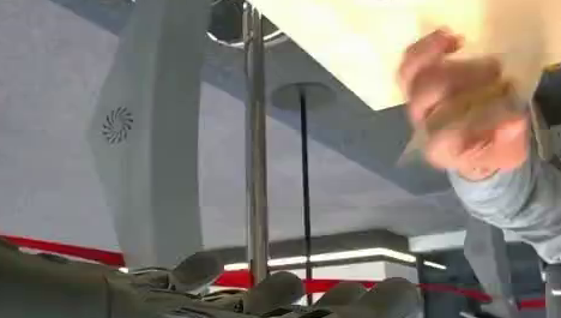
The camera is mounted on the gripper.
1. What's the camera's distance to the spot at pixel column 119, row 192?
About 114.9 centimetres.
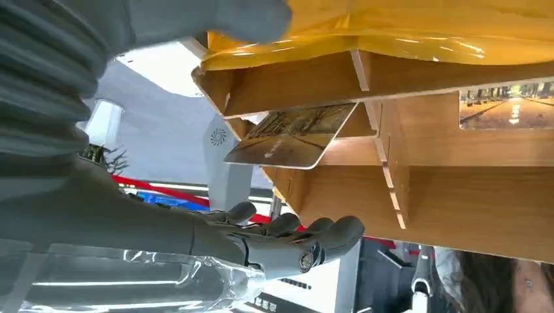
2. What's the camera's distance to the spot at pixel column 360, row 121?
About 16.1 centimetres.
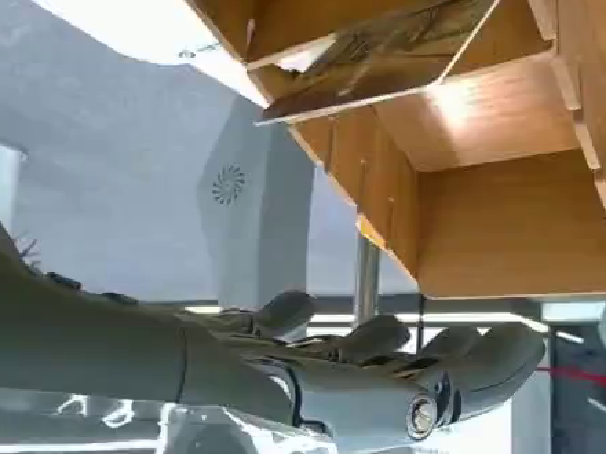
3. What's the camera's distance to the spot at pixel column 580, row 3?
About 18.1 centimetres.
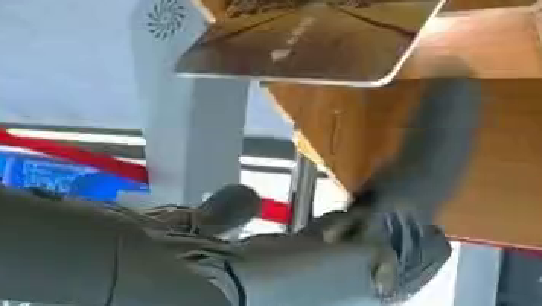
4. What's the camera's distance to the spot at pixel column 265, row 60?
About 12.6 centimetres.
